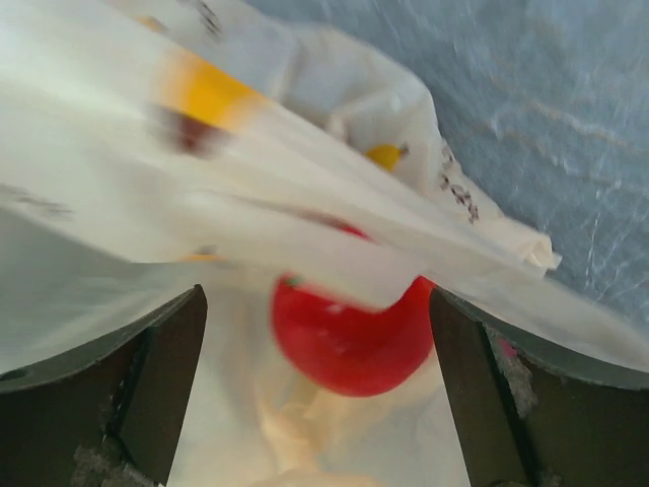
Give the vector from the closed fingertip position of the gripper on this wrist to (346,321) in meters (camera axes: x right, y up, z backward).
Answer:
(0.012, -0.011, -0.014)

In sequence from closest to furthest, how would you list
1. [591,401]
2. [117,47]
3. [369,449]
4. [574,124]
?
[591,401], [117,47], [574,124], [369,449]

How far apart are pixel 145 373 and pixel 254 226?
5.1 cm

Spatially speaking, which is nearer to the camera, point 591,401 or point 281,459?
point 591,401

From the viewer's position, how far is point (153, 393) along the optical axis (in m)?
0.103

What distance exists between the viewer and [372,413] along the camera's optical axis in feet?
0.816

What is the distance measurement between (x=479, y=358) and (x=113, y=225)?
0.122m

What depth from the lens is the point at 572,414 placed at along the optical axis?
66 mm

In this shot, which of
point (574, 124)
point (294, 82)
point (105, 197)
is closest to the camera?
point (105, 197)

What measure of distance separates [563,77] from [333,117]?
129 millimetres

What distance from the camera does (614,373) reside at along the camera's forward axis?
0.232 feet

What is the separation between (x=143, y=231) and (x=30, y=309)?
184mm

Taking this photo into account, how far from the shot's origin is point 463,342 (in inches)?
4.53

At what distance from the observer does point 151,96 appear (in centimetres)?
9.7

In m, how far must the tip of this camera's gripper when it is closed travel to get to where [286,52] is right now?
0.116

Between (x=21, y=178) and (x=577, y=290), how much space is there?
0.252m

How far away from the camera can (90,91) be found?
0.095 metres

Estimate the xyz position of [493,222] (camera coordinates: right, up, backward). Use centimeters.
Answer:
(8.5, 1.1, -19.8)

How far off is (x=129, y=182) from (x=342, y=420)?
203 millimetres

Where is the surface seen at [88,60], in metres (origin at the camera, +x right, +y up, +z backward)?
(-0.056, 0.044, -0.094)

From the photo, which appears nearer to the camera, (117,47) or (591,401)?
(591,401)

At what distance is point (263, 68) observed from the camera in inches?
7.16

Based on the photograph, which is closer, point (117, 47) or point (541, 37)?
point (117, 47)

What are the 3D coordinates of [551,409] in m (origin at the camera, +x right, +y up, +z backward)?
(0.042, -0.030, -0.072)

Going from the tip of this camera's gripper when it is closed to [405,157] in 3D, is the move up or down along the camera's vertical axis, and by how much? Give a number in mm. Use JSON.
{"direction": "up", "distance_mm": 63}

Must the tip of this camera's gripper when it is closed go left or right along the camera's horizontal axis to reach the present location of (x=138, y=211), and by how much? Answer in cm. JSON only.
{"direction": "left", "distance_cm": 5.7}

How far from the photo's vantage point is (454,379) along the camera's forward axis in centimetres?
12.4
